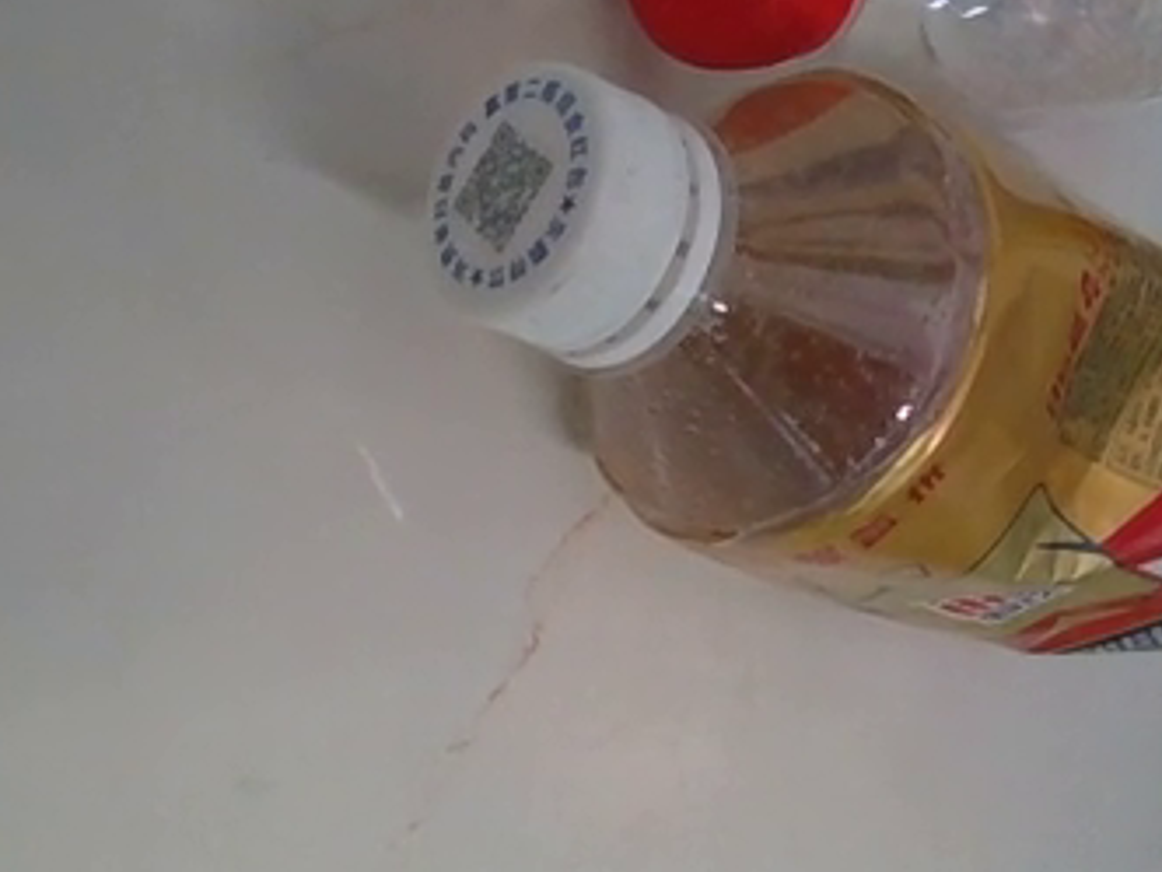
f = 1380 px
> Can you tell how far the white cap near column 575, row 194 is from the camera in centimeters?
Around 14.1 centimeters.
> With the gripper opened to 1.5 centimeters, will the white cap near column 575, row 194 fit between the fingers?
no
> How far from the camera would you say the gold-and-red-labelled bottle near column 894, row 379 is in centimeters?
I'd say 16.2 centimeters.
